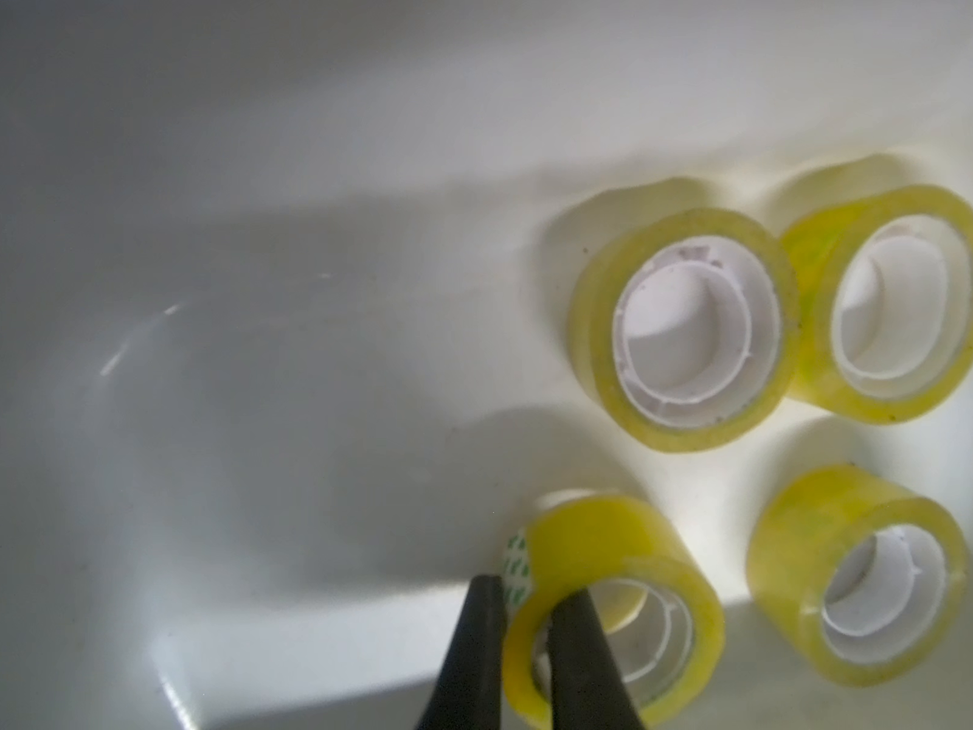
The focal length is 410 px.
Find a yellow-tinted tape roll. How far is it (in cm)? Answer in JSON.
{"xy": [893, 594], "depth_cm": 10.6}
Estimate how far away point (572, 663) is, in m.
0.07
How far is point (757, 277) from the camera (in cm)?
8.2
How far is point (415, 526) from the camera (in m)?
0.10
